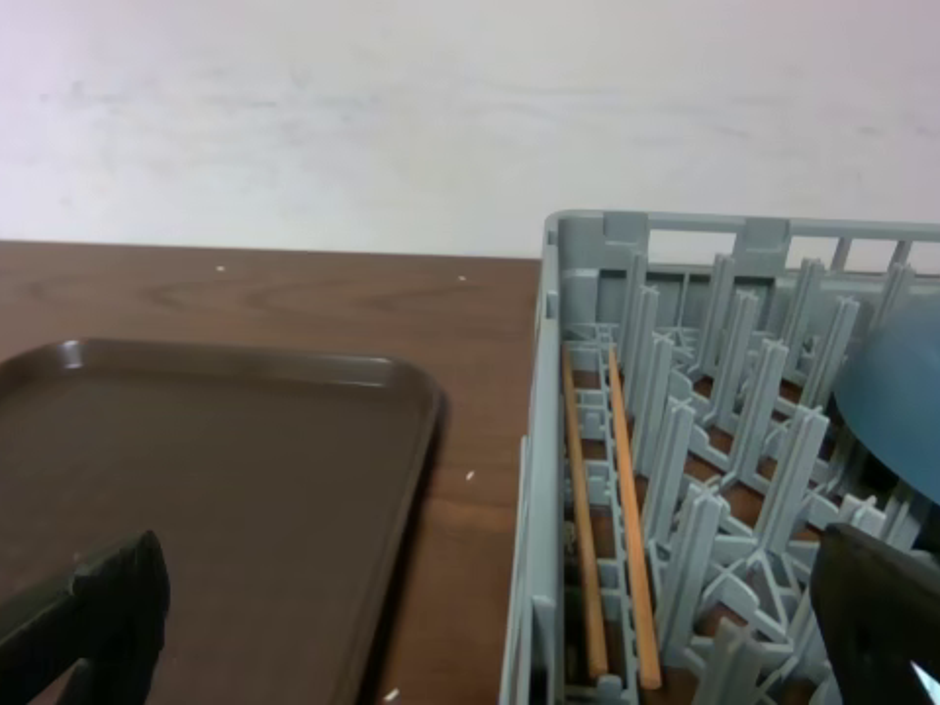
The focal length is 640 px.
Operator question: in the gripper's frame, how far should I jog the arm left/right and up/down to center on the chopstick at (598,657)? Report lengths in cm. Right 4.0 cm and down 13.3 cm
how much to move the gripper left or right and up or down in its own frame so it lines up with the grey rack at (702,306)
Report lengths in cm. Right 15.1 cm and down 9.1 cm
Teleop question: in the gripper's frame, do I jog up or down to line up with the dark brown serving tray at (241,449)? Down
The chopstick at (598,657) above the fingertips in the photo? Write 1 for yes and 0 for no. 0
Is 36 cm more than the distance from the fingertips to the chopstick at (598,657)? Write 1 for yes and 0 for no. 1
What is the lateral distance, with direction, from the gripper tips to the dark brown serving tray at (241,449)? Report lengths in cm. Left 14.6 cm
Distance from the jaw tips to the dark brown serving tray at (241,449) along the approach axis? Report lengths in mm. 239 mm
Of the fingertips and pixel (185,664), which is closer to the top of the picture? The fingertips
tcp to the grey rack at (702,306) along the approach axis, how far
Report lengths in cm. 36.1 cm
